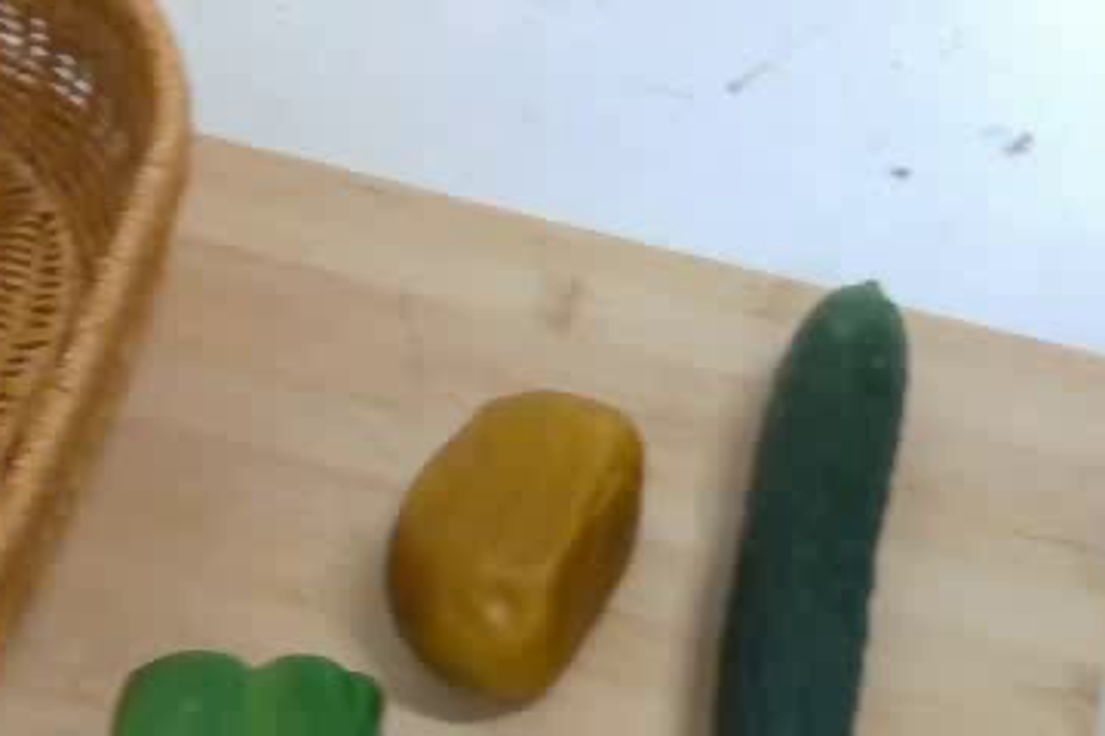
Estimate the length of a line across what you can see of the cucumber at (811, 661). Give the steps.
Physical size: about 3.8 cm
Opposite edges: (720, 649), (863, 668)
Apparent size = sqrt((863 - 720)^2 + (668 - 649)^2) = 144 px
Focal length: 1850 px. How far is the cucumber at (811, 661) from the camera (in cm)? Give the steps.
Depth = focal length * physical size / apparent size = 1850 * 3.8 / 144 = 48.8 cm
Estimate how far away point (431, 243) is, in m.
0.606
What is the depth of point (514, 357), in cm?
58.0
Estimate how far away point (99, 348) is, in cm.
47.2
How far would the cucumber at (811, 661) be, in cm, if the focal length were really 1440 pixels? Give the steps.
Depth = focal length * physical size / apparent size = 1440 * 3.8 / 144 = 38.0 cm
